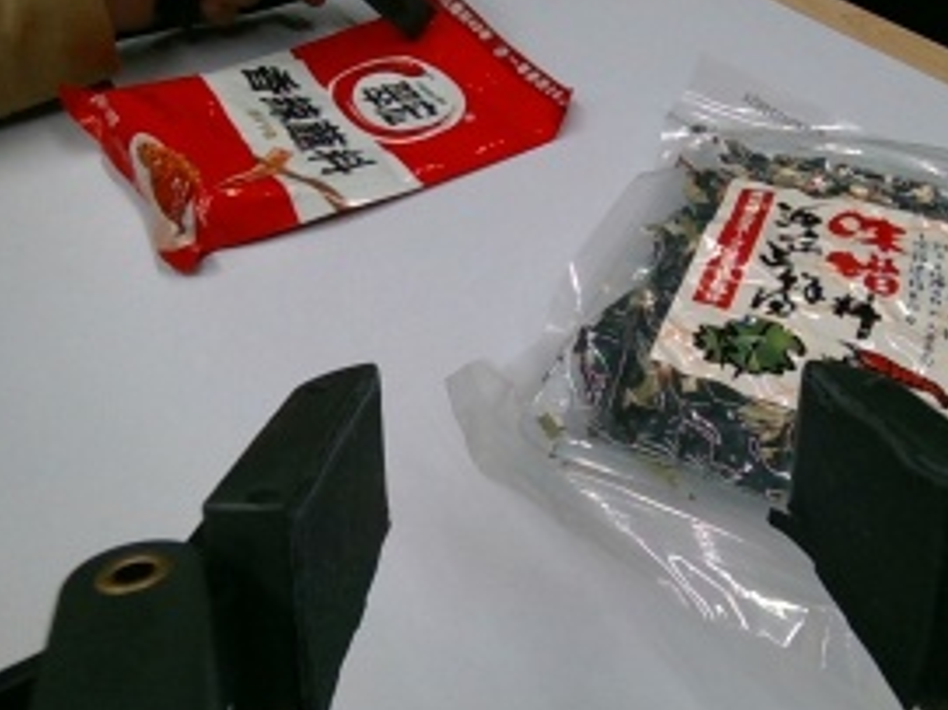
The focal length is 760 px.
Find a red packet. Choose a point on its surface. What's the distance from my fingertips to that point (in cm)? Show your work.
Where the fingertips would meet: pixel (587, 408), depth ≈ 11.2 cm
Red packet: pixel (257, 145), depth ≈ 34.9 cm
Ahead = object depth - fingertip depth = 34.9 - 11.2 = 23.7 cm
Right of the fingertips ≈ -13.3 cm
Down from the fingertips ≈ -10.7 cm
Total distance = √(ahead² + right² + down²) = √(23.7² + (-13.3)² + (-10.7)²) = 29.2 cm
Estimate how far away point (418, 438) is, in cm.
25.2
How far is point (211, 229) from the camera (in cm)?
31.4
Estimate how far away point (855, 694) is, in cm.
19.5
